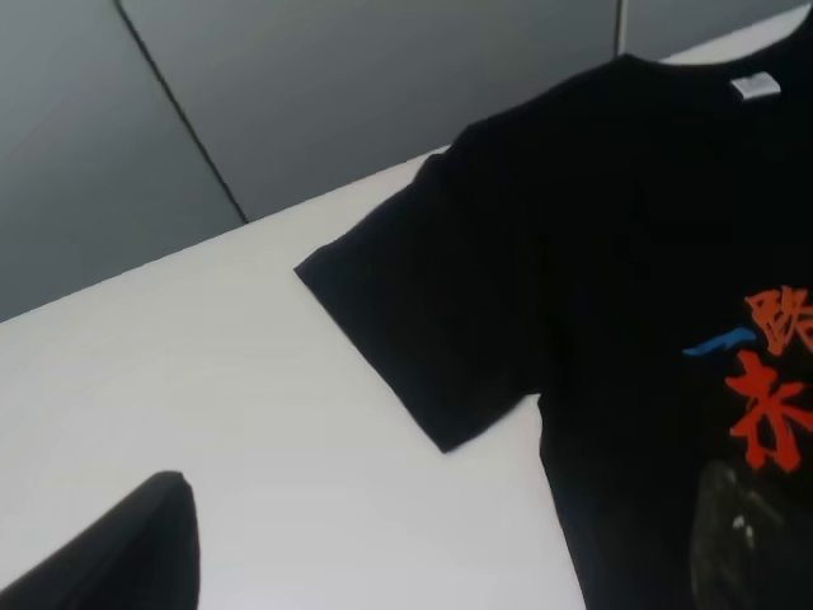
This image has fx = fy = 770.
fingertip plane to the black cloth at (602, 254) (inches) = 14.9
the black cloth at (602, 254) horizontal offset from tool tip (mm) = 123 right
